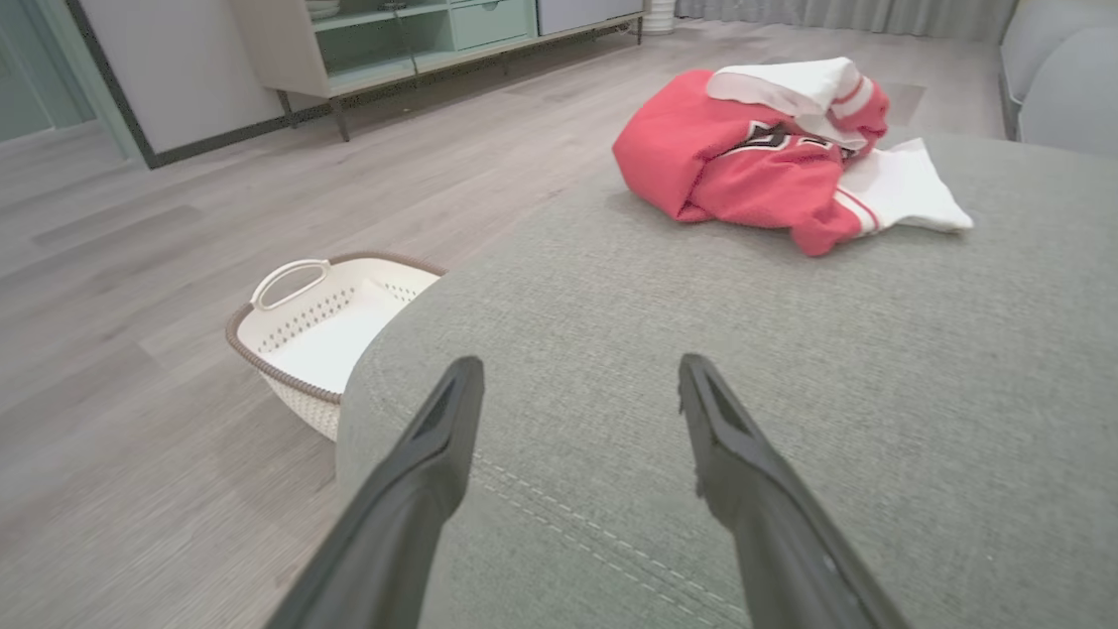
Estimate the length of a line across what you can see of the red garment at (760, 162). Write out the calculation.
True size ~ 13.4 cm
Edge pixels: (616, 157), (844, 166)
Apparent size = sqrt((844 - 616)**2 + (166 - 157)**2) = 228 px
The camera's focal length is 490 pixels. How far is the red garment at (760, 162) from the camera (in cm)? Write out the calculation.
Depth = focal length * true size / apparent size = 490 * 13.4 / 228 = 28.8 cm
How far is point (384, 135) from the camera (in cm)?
162.1
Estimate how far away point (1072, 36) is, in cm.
112.6
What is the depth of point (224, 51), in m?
1.48
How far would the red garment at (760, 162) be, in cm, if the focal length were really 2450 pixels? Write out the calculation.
Depth = focal length * true size / apparent size = 2450 * 13.4 / 228 = 144.0 cm
